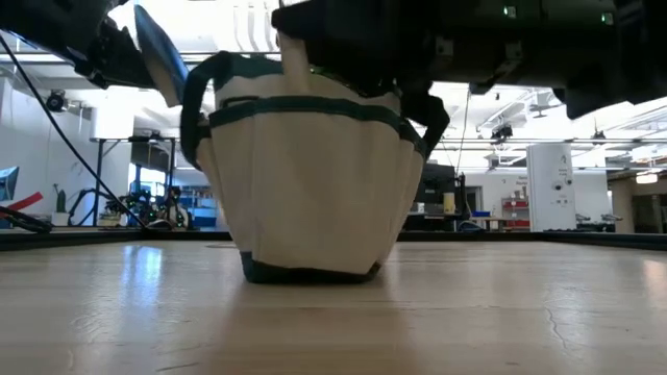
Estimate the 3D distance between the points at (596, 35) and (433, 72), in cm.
9.3
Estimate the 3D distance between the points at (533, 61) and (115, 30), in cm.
38.5
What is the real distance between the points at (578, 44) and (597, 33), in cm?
1.1
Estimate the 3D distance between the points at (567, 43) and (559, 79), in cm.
2.5
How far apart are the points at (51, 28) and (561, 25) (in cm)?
43.6
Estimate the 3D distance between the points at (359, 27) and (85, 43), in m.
0.25
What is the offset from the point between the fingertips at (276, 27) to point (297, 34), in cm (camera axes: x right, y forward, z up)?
1.4, -1.0, -0.9
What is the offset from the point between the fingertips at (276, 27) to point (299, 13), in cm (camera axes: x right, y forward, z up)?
1.6, -1.3, 0.3
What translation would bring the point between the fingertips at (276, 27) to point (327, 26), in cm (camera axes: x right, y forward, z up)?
3.3, -2.0, -0.9
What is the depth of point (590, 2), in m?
0.20
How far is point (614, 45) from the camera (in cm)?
20.0
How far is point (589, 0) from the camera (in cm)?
20.0
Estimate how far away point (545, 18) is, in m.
0.20
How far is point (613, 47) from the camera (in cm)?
20.0
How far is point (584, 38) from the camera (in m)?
0.20
